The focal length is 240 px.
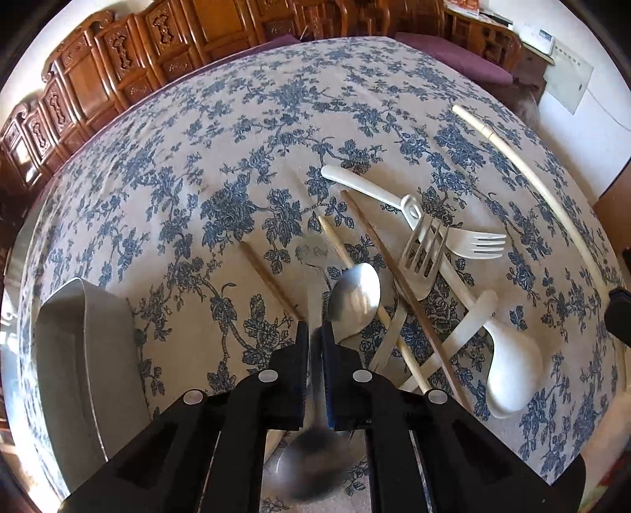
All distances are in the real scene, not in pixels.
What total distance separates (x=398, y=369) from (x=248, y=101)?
0.340m

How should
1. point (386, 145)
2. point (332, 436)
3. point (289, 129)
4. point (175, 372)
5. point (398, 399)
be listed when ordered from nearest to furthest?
point (398, 399) < point (332, 436) < point (175, 372) < point (386, 145) < point (289, 129)

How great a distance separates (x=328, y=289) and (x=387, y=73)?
1.131ft

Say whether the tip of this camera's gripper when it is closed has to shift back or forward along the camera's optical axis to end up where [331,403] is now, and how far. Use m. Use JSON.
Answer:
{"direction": "back", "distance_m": 0.062}

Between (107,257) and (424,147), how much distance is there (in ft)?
1.114

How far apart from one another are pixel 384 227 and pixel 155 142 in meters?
0.330

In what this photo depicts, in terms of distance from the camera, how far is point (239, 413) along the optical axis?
61mm

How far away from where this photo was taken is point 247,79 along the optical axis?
29.7 centimetres

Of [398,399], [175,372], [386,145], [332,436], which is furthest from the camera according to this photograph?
[386,145]

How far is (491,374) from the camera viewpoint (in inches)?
4.03

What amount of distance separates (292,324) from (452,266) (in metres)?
0.112

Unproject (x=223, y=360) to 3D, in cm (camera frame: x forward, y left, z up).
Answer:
(14.0, 5.9, -5.8)

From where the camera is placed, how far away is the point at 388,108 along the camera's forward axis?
0.731ft

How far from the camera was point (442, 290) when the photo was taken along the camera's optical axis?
5.59 inches

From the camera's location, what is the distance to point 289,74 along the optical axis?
286 mm

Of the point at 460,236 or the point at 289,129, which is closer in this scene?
the point at 460,236

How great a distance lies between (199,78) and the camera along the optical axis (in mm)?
348

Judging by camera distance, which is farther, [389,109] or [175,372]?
[389,109]

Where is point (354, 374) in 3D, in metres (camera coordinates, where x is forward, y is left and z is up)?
(0.079, -0.014, -0.037)

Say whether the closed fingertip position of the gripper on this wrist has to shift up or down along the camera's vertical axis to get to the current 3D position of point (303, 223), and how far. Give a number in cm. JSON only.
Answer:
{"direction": "up", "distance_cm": 6.6}

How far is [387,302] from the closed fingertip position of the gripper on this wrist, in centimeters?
4.8

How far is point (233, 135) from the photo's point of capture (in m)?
0.227

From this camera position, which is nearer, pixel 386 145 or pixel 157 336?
pixel 157 336

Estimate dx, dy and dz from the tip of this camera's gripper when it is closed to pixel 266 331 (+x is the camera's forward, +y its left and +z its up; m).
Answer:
(0.014, 0.030, -0.004)

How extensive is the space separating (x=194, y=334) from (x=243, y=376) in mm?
46

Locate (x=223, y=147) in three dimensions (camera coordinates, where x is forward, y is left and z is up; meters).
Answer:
(0.221, 0.098, 0.128)

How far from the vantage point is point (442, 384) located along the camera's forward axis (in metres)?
0.119
